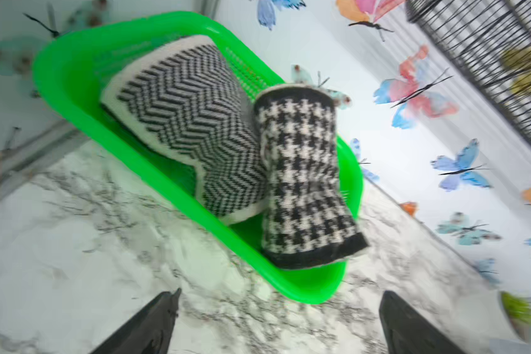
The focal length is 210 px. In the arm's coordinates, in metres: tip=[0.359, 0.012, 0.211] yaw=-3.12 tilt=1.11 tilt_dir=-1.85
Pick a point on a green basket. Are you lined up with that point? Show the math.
Green basket: pixel (69, 87)
Spot straight below the gripper: (186, 311)
Error right in the picture: about -0.159 m
Error up in the picture: about 0.170 m
Picture right, in the arm's axes = (cos(yaw), sin(yaw)) = (cos(-3.12), sin(-3.12)) = (-1.000, -0.022)
Picture up, in the arm's axes = (-sin(yaw), cos(yaw)) = (0.022, -1.000)
Move = error right * picture right + error up * picture up = -0.159 * (-1.000, -0.022) + 0.170 * (0.022, -1.000) = (0.163, -0.167) m
New position = tip + move = (0.359, 0.012) + (0.163, -0.167) = (0.522, -0.155) m
Length of the move = sqrt(0.163^2 + (-0.167)^2) = 0.233 m
Lined up (within 0.02 m)? 0.233 >= 0.02, so no
